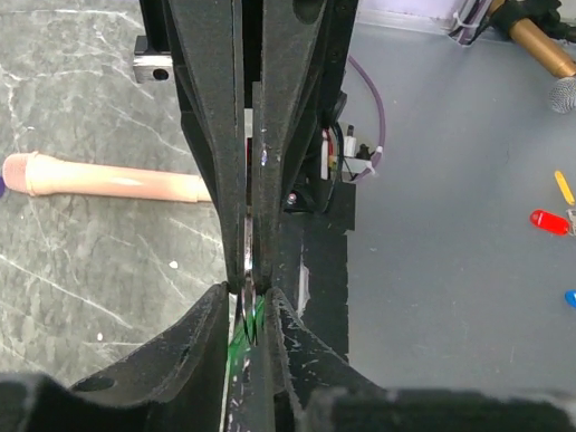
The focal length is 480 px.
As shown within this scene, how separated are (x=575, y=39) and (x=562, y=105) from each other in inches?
5.57

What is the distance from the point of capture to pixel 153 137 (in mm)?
604

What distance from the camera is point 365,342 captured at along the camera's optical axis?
502mm

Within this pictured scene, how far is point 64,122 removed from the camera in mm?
600

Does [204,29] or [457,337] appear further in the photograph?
[457,337]

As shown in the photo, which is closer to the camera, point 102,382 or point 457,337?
point 102,382

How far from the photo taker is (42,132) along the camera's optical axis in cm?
58.8

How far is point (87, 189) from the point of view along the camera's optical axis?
0.53m

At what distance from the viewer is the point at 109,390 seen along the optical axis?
69mm

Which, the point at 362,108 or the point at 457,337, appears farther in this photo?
the point at 362,108

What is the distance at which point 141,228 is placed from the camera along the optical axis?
53.8 centimetres

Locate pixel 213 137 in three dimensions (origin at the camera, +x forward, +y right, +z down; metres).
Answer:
(0.132, -0.020, -0.021)

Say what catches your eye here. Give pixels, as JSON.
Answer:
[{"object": "thin metal keyring", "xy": [249, 262]}, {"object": "green key", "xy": [246, 325]}]

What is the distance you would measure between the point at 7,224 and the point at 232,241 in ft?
1.58

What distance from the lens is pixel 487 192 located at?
62.3cm

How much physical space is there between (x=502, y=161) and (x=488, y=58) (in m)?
0.20

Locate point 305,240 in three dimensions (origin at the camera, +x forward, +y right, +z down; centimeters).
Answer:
(55.0, 1.9, 2.8)

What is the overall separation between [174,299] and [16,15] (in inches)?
19.69
